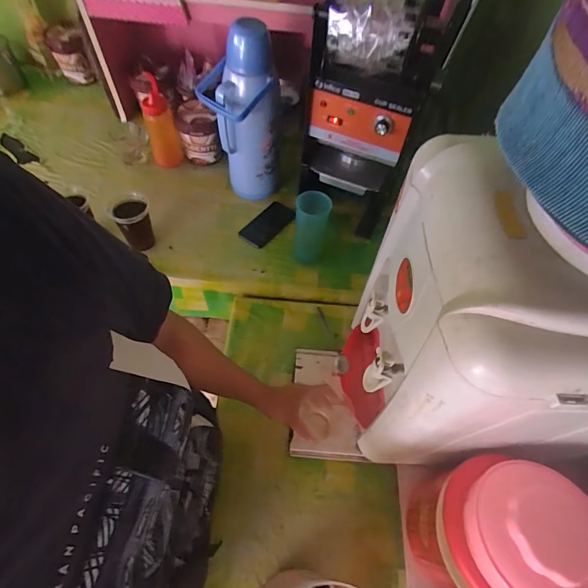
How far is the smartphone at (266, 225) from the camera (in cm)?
93.2
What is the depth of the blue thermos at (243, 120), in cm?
83.2
